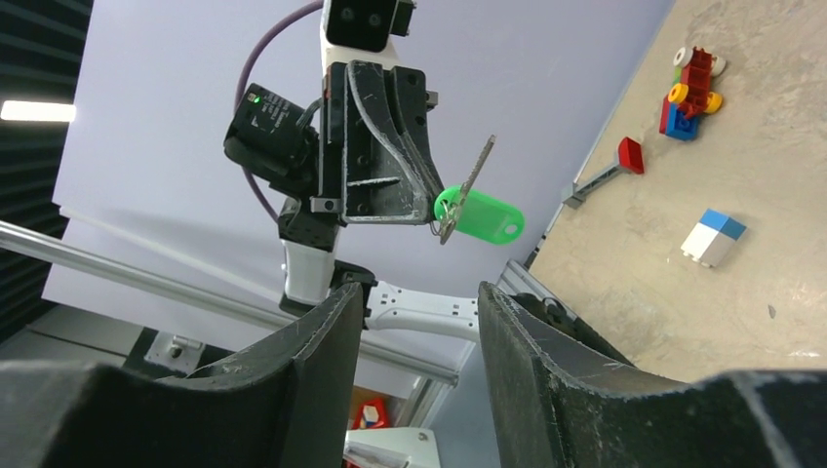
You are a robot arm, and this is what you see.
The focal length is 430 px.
The left/right gap between the gripper fingers and the green tag located at x=492, y=221 measures 4 cm to the right.
The along-axis distance from the fingertips to the green tag located at x=492, y=221 works out to 6 cm.
